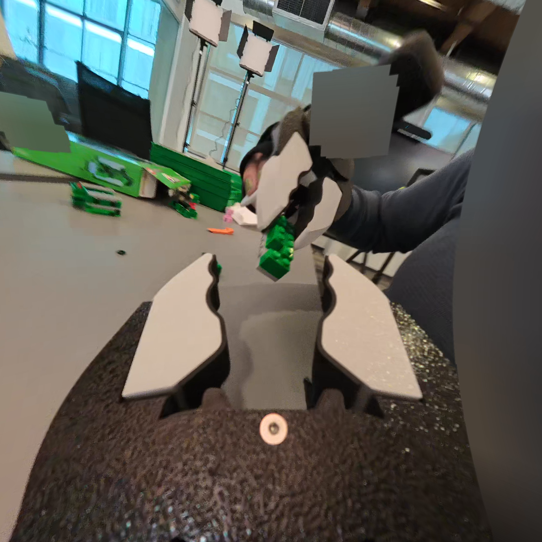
### distance camera the spot at pixel column 15, row 241
roughly 0.24 m

### What depth would a depth sensor at the camera report for the spot at pixel column 19, row 319?
roughly 0.17 m

### Roughly how far is the spot at pixel column 15, row 241 from the spot at pixel column 219, row 139 in the actual scene?
roughly 4.64 m

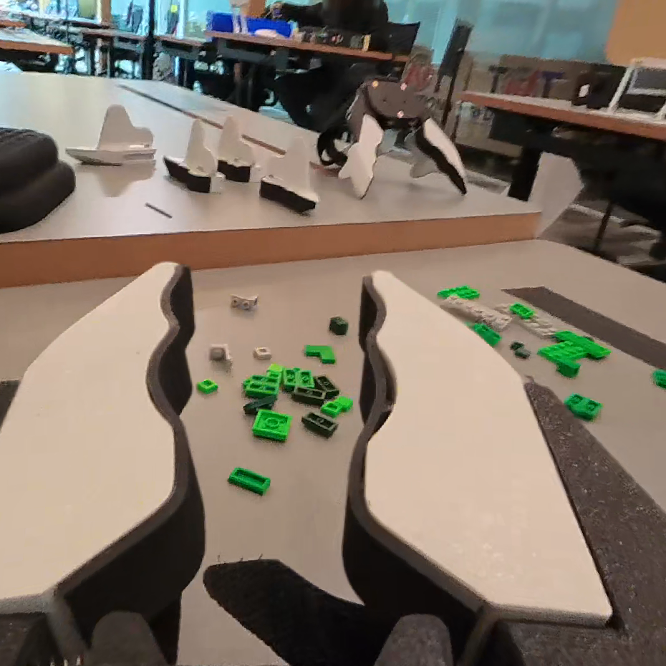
### distance camera the spot at pixel column 544, row 659
roughly 0.06 m

### What depth would a depth sensor at the camera report for the spot at pixel column 467, row 586?
roughly 0.07 m

### Roughly how far is the spot at pixel column 544, row 659 from the spot at pixel column 467, row 586 in the actual scene?
roughly 0.01 m

